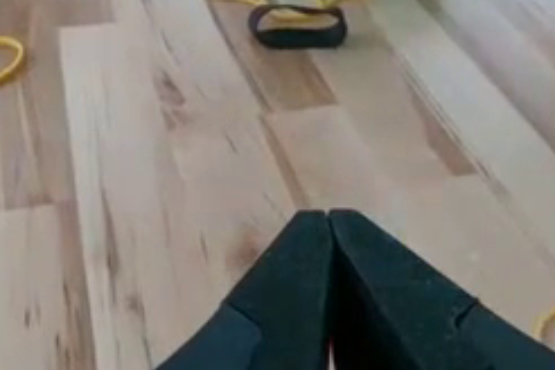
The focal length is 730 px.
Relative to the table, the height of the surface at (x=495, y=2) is 0.000 m.
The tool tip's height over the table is 0.134 m.
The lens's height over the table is 0.215 m.
